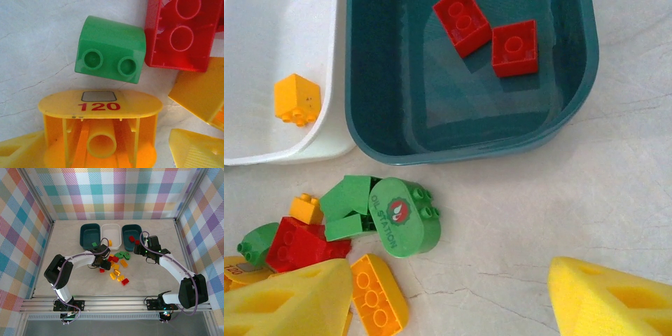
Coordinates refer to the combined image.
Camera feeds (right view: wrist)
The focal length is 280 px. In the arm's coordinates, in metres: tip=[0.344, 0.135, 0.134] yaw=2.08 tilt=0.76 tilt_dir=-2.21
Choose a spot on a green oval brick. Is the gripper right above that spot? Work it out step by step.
Green oval brick: pixel (403, 217)
Where the gripper would land: (508, 249)
Gap right in the image ≈ -0.071 m
Gap up in the image ≈ 0.025 m
Image right, in the arm's axes = (cos(yaw), sin(yaw)) = (cos(2.08), sin(2.08)) = (-0.487, 0.873)
Image up, in the arm's axes = (-sin(yaw), cos(yaw)) = (-0.873, -0.487)
Move = gap right × image right + gap up × image up = -0.071 × (-0.487, 0.873) + 0.025 × (-0.873, -0.487) = (0.013, -0.074) m
Goal = tip + move = (0.344, 0.135) + (0.013, -0.074) = (0.357, 0.061) m
Length of the move = √(0.013² + (-0.074)²) = 0.075 m
Lined up (within 0.02 m)? 0.075 ≥ 0.02, so no
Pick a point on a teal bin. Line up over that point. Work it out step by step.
Teal bin: pixel (469, 150)
Where the gripper would land: (508, 249)
Gap right in the image ≈ -0.007 m
Gap up in the image ≈ 0.059 m
Image right, in the arm's axes = (cos(yaw), sin(yaw)) = (cos(2.08), sin(2.08)) = (-0.487, 0.873)
Image up, in the arm's axes = (-sin(yaw), cos(yaw)) = (-0.873, -0.487)
Move = gap right × image right + gap up × image up = -0.007 × (-0.487, 0.873) + 0.059 × (-0.873, -0.487) = (-0.048, -0.035) m
Goal = tip + move = (0.344, 0.135) + (-0.048, -0.035) = (0.296, 0.100) m
Length of the move = √((-0.048)² + (-0.035)²) = 0.059 m
Lined up to begin with (within 0.02 m)? 0.059 ≥ 0.02, so no
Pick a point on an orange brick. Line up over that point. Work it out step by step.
Orange brick: pixel (378, 297)
Where the gripper would land: (508, 249)
Gap right in the image ≈ -0.098 m
Gap up in the image ≈ -0.037 m
Image right, in the arm's axes = (cos(yaw), sin(yaw)) = (cos(2.08), sin(2.08)) = (-0.487, 0.873)
Image up, in the arm's axes = (-sin(yaw), cos(yaw)) = (-0.873, -0.487)
Move = gap right × image right + gap up × image up = -0.098 × (-0.487, 0.873) + (-0.037) × (-0.873, -0.487) = (0.080, -0.068) m
Goal = tip + move = (0.344, 0.135) + (0.080, -0.068) = (0.424, 0.067) m
Length of the move = √(0.080² + (-0.068)²) = 0.105 m
Lined up to begin with (within 0.02 m)? 0.105 ≥ 0.02, so no
